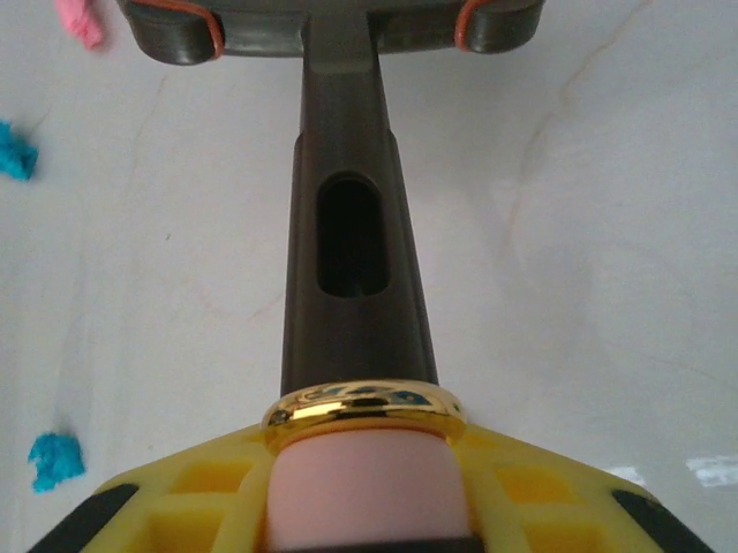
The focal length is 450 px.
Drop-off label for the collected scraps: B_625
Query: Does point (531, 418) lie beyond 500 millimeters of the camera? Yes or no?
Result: No.
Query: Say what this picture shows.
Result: A gripper holds a dark tool with a pink and gold handle over a pale surface with small, colourful scraps on it.
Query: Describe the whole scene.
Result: Yellow gripper jaws with black parts are around a pink handle with a shiny gold ring, which joins a dark piece with an oval slot. The dark piece widens at the top, where it has reddish trim. Below it is a pale, faintly veined surface with a few crumpled blue and pink scraps on the left.
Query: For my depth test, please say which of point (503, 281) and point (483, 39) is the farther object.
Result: Point (503, 281).
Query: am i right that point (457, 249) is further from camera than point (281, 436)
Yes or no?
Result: Yes.
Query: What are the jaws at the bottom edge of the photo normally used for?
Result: They are used for gripping and holding objects.
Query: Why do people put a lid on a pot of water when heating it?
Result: A lid keeps the heat in, so the water boils sooner.
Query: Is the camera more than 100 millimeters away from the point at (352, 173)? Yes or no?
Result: No.
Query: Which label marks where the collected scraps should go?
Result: B_625
